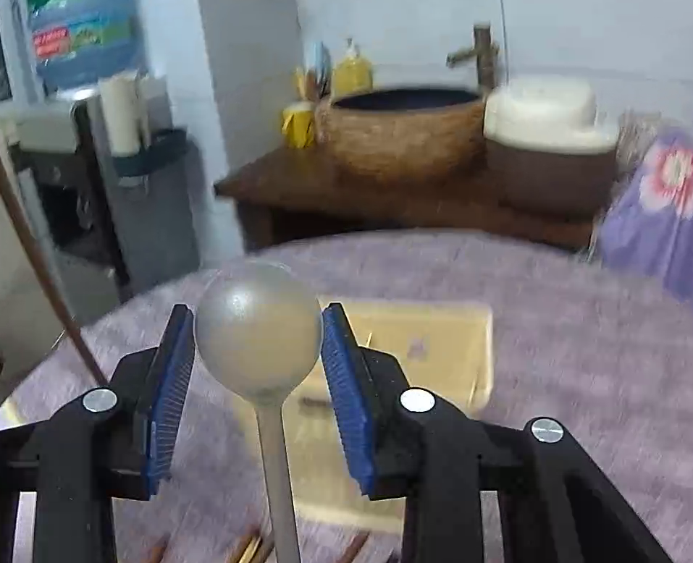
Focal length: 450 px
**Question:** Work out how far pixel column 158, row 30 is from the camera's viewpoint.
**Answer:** 86.6 centimeters

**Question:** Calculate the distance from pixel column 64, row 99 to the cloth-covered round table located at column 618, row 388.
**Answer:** 111.3 centimeters

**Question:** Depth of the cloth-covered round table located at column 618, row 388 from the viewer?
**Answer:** 36.1 centimeters

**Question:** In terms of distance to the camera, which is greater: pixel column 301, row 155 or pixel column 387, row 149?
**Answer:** pixel column 301, row 155

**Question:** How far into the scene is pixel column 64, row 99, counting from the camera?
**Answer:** 79.1 centimeters

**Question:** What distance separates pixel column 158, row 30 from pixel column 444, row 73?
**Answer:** 73.4 centimeters

